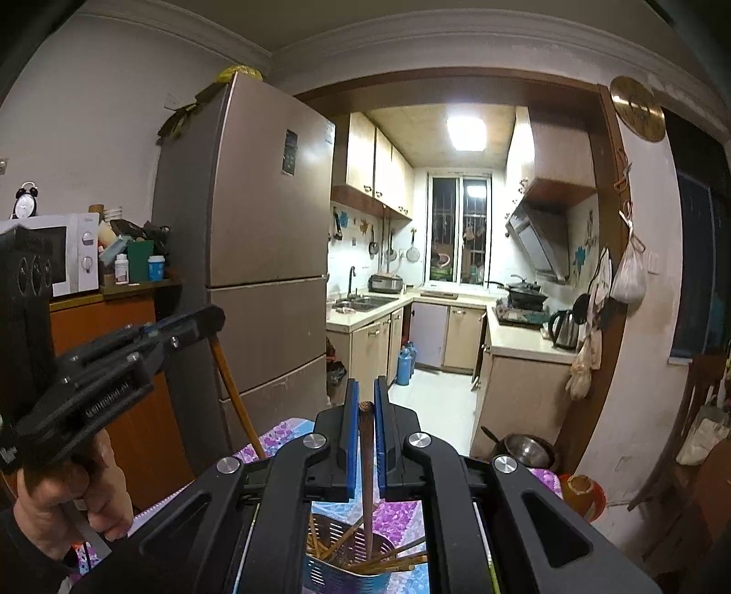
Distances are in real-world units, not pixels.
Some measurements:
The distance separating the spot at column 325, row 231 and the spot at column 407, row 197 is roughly 2087 mm.
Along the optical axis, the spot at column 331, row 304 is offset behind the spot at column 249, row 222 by 1443 mm.
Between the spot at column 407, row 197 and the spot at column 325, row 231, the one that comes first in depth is the spot at column 325, row 231.
